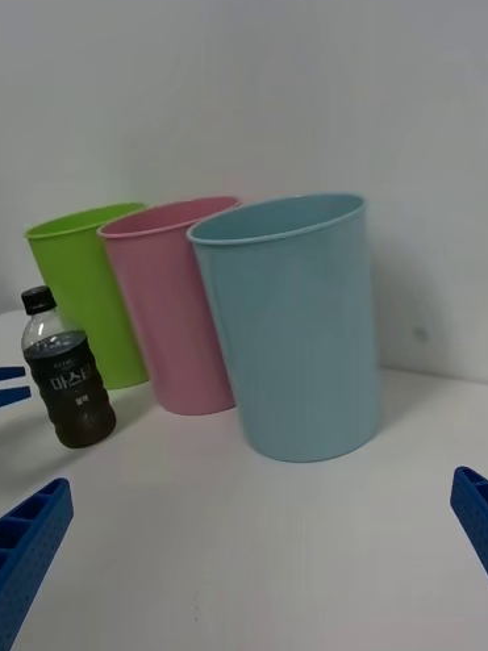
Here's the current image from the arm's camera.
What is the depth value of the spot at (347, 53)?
49.4 centimetres
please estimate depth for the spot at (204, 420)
59.3 centimetres
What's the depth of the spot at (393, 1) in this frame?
45.2 centimetres
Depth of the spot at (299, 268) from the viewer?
40.3 centimetres
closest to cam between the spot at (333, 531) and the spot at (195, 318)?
The spot at (333, 531)
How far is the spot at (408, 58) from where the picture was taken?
46.2 centimetres
